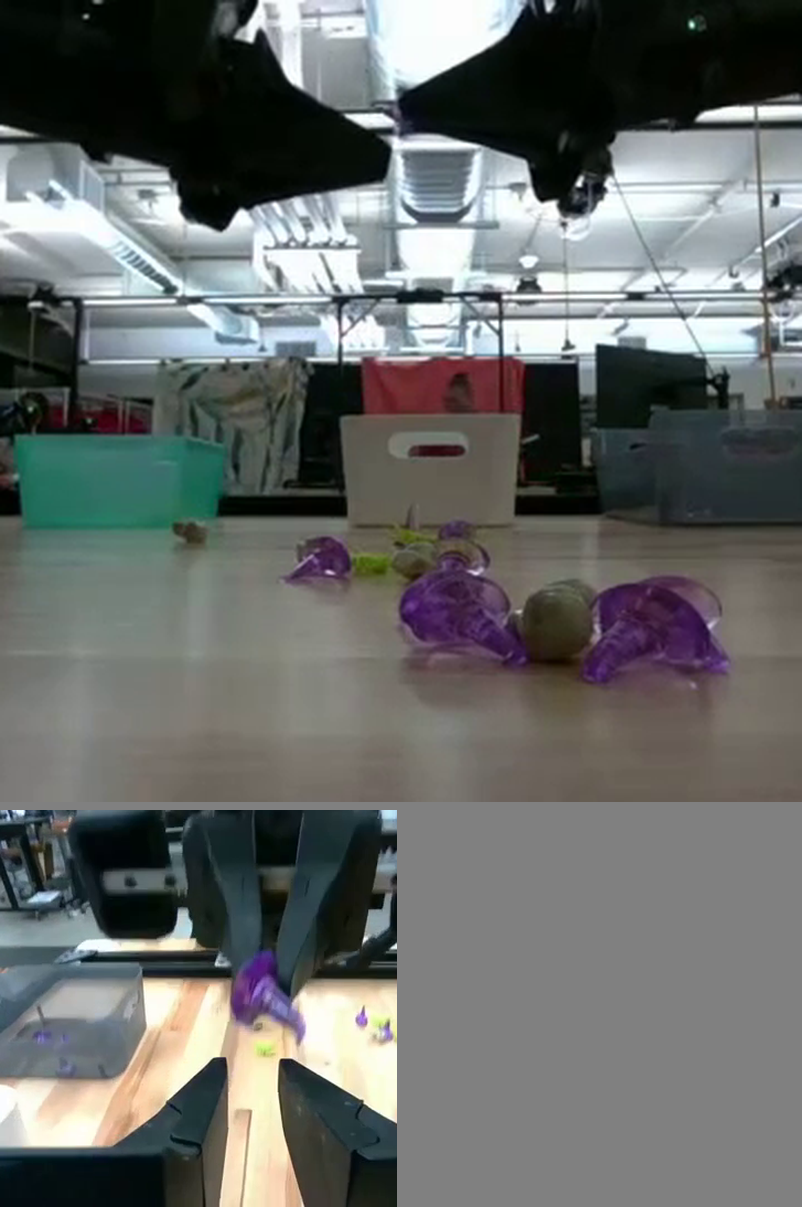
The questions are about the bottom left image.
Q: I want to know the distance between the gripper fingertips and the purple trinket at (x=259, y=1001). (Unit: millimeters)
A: It's 26 millimeters.
